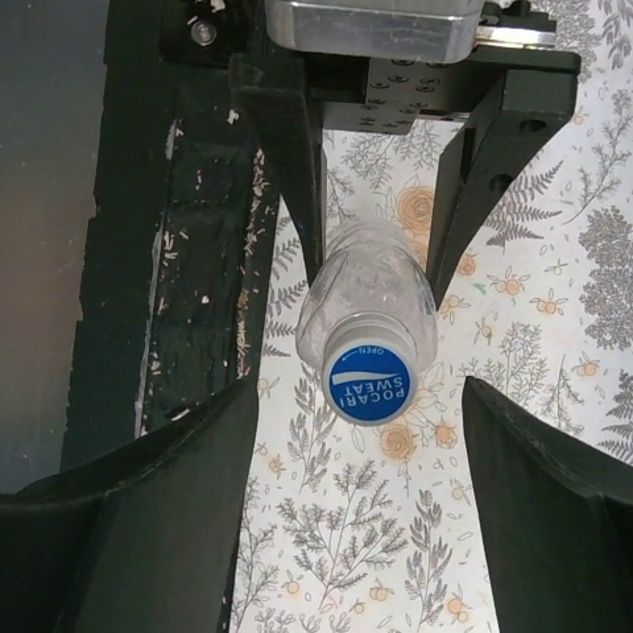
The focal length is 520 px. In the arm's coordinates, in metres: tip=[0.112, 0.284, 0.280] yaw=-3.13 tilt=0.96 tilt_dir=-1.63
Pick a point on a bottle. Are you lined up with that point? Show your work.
Bottle: at (368, 319)
Spot straight below the gripper: (357, 387)
Error right in the image ~ 0.005 m
Error up in the image ~ 0.023 m
Image right, in the arm's axes = (cos(yaw), sin(yaw)) = (cos(-3.13), sin(-3.13)) = (-1.000, -0.012)
Image up, in the arm's axes = (-sin(yaw), cos(yaw)) = (0.012, -1.000)
Move = error right * image right + error up * image up = 0.005 * (-1.000, -0.012) + 0.023 * (0.012, -1.000) = (-0.005, -0.023) m
Goal = tip + move = (0.112, 0.284) + (-0.005, -0.023) = (0.107, 0.261) m
Length of the move = sqrt((-0.005)**2 + (-0.023)**2) = 0.024 m
Lined up (within 0.02 m)? 0.024 >= 0.02, so no
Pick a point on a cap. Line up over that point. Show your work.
Cap: at (368, 356)
Spot straight below the gripper: (357, 387)
Error right in the image ~ 0.003 m
Error up in the image ~ 0.009 m
Image right, in the arm's axes = (cos(yaw), sin(yaw)) = (cos(-3.13), sin(-3.13)) = (-1.000, -0.012)
Image up, in the arm's axes = (-sin(yaw), cos(yaw)) = (0.012, -1.000)
Move = error right * image right + error up * image up = 0.003 * (-1.000, -0.012) + 0.009 * (0.012, -1.000) = (-0.003, -0.009) m
Goal = tip + move = (0.112, 0.284) + (-0.003, -0.009) = (0.109, 0.275) m
Length of the move = sqrt((-0.003)**2 + (-0.009)**2) = 0.009 m
Lined up before the move (within 0.02 m)? 0.009 < 0.02, so yes
